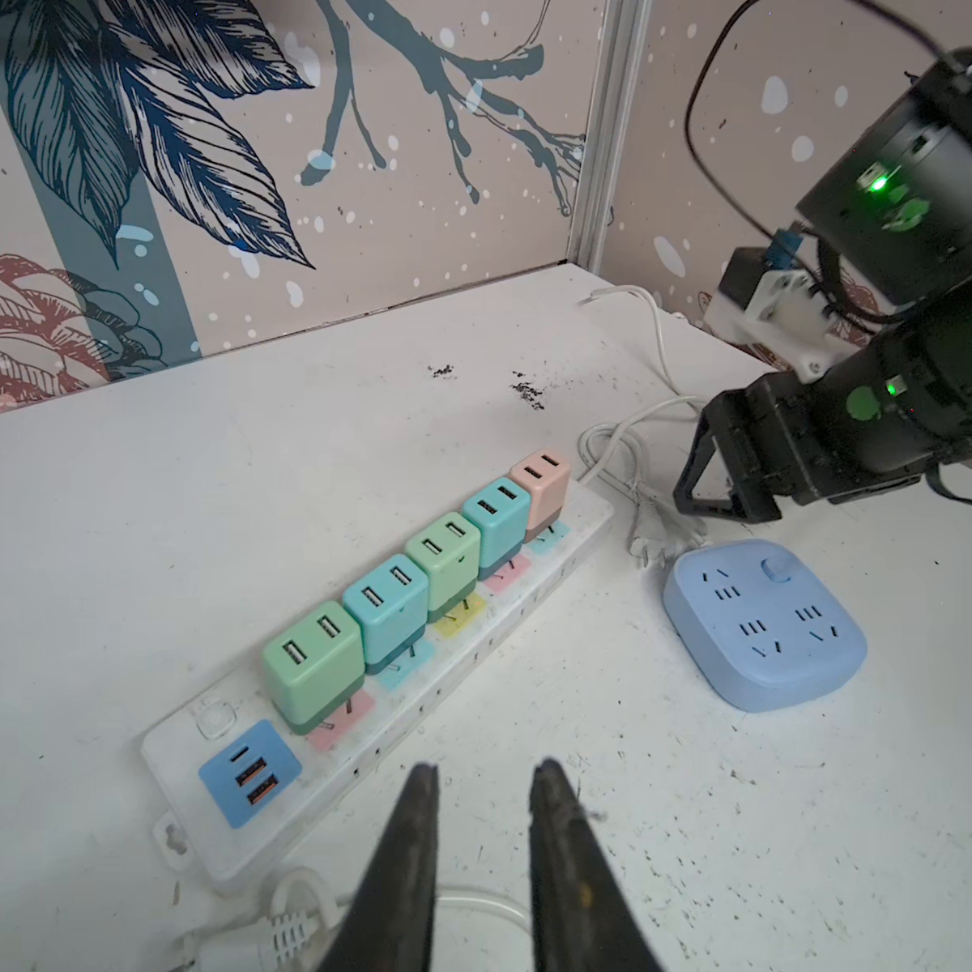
Give the straight-line distance between the long power strip at (337, 754) and the tool tip. Answer in cm. Leave out the unit.
=> 18.9
